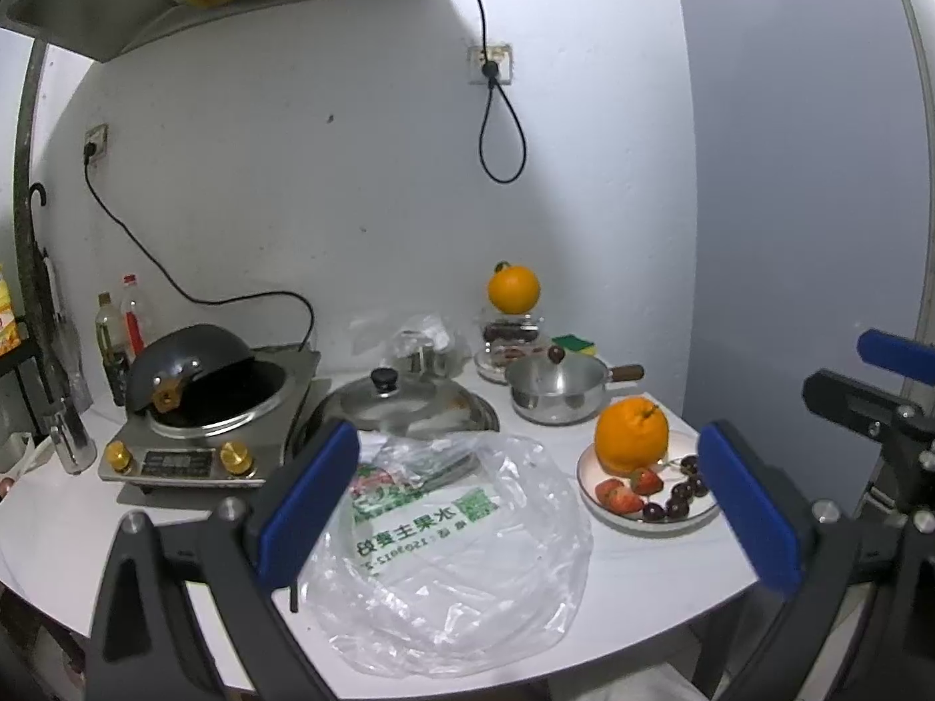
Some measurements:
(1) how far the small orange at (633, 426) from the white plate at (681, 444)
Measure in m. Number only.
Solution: 0.118
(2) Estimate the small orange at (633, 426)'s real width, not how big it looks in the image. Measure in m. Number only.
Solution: 0.093
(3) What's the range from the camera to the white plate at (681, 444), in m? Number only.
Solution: 0.505
